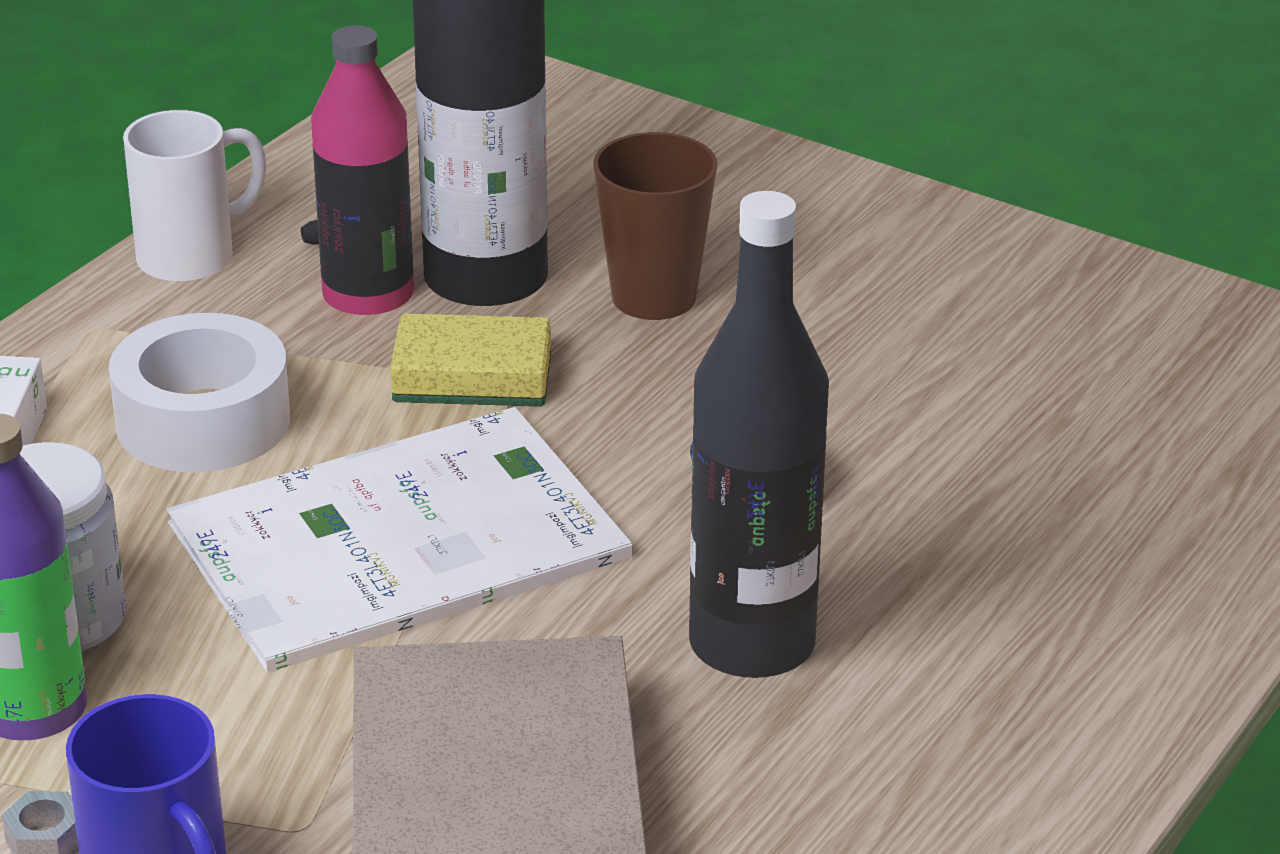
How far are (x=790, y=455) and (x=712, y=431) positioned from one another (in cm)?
4.6

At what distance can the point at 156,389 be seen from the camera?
192.9cm

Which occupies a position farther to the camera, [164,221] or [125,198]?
[125,198]

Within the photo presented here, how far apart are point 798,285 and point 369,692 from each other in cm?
56.3

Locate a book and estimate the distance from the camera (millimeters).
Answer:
[395, 537], 1865 millimeters

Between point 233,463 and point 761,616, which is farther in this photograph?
point 233,463

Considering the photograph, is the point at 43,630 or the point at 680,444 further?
the point at 680,444

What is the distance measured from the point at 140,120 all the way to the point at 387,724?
0.616 metres

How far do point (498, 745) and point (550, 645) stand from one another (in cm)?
9.1

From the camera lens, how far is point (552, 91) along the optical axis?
235.2 cm

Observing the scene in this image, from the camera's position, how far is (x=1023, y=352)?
2.058 meters

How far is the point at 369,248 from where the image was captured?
81.10 inches

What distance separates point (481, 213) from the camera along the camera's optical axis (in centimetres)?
205.7

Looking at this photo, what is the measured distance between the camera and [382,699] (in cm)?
169.0

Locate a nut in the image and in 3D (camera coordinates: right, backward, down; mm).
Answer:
(41, 816), at (-330, -1662, 215)

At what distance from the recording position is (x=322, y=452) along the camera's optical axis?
77.01 inches

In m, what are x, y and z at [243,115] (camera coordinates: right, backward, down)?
(-0.465, -3.542, -0.366)

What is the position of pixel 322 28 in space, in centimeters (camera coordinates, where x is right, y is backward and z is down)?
(-39.1, -372.0, -49.1)

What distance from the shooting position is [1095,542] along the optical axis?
1.885 meters
